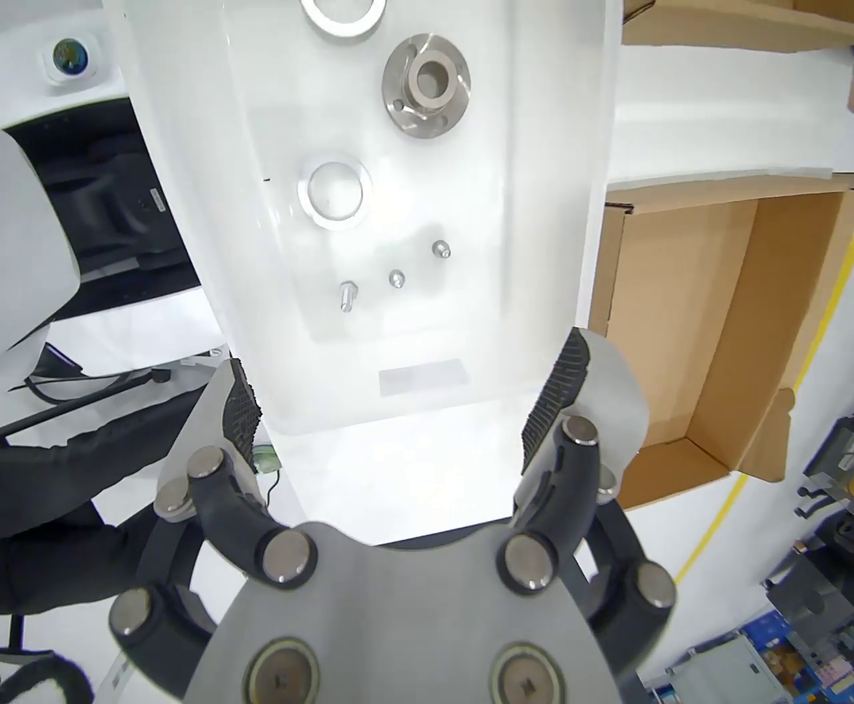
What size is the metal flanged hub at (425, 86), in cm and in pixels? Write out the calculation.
Real span ≈ 5.4 cm
Opposite edges: (382, 86), (470, 86)
Span in pixels = 470 − 382 = 88 px
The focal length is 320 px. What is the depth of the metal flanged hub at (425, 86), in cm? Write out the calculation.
Distance from the camera = focal length × real span / span in pixels = 320 × 5.4 / 88 = 19.6 cm
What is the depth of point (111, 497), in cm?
92.8
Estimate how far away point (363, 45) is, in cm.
18.5
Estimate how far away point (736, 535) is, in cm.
220.1
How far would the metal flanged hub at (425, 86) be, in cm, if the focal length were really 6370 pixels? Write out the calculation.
Distance from the camera = focal length × real span / span in pixels = 6370 × 5.4 / 88 = 390.9 cm
